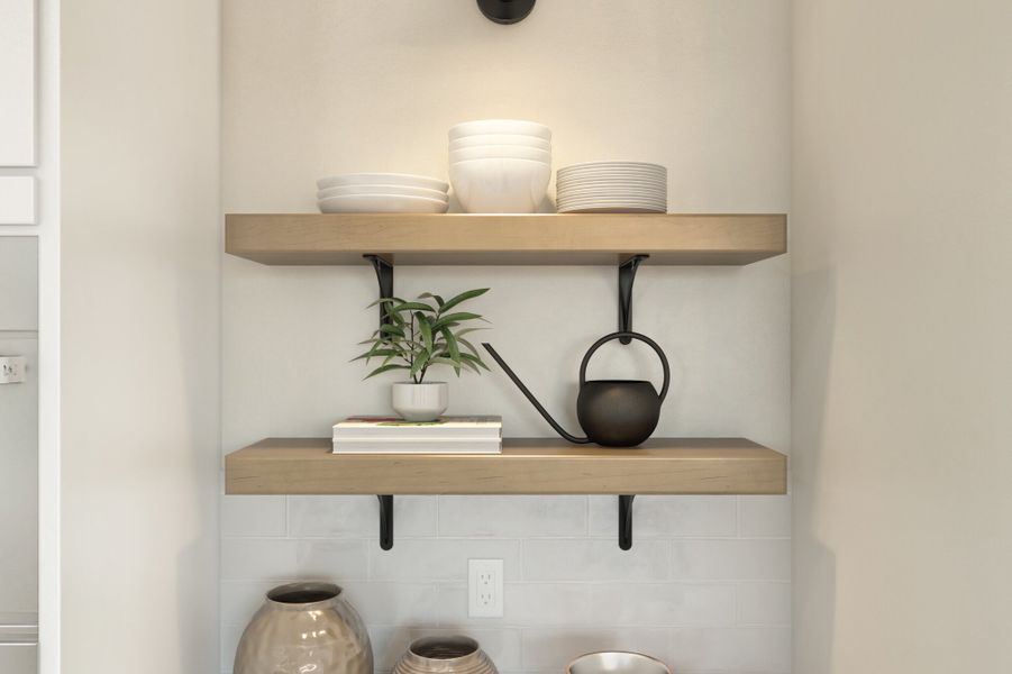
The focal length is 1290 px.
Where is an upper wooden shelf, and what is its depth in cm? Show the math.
Pixel: (503, 240)
Opposite edges: (229, 240), (786, 240)
Size in pixels = 786 - 229 = 557 px
Physical size ~ 100.9 cm
Depth = focal length * physical size / size in pixels = 1290 * 100.9 / 557 = 233.7 cm
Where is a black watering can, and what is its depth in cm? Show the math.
Pixel: (608, 400)
Opposite edges: (482, 344), (659, 407)
Size in pixels = sqrt((659 - 482)**2 + (407 - 344)**2) = 188 px
Physical size ~ 35.1 cm
Depth = focal length * physical size / size in pixels = 1290 * 35.1 / 188 = 240.8 cm
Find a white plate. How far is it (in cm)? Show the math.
Pixel: (381, 205)
Opposite edges: (317, 203), (446, 205)
Size in pixels = sqrt((446 - 317)**2 + (205 - 203)**2) = 129 px
Physical size ~ 23.7 cm
Depth = focal length * physical size / size in pixels = 1290 * 23.7 / 129 = 237.0 cm
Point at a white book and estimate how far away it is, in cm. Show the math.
Pixel: (419, 428)
Opposite edges: (334, 428), (500, 428)
Size in pixels = 500 - 334 = 166 px
Physical size ~ 30.4 cm
Depth = focal length * physical size / size in pixels = 1290 * 30.4 / 166 = 236.2 cm
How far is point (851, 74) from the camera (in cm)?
230.5
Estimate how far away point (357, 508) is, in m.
2.62
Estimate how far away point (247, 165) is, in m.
2.62
